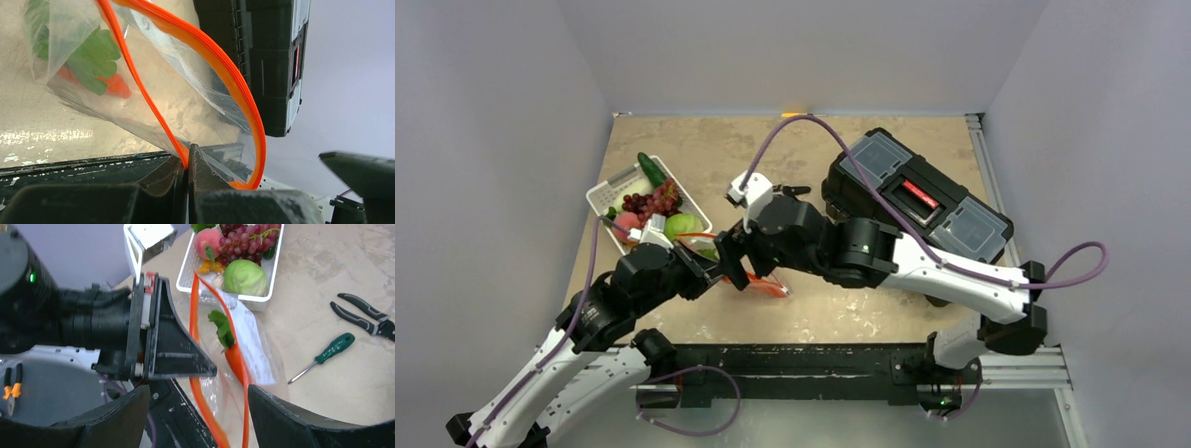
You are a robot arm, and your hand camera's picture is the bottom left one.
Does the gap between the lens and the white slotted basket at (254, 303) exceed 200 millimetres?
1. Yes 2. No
1
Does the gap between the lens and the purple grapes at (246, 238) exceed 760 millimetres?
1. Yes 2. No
2
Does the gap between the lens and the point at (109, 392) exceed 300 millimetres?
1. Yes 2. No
1
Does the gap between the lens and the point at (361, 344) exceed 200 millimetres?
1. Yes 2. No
1
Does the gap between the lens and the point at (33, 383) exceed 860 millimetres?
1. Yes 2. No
2
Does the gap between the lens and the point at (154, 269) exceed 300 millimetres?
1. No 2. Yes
2
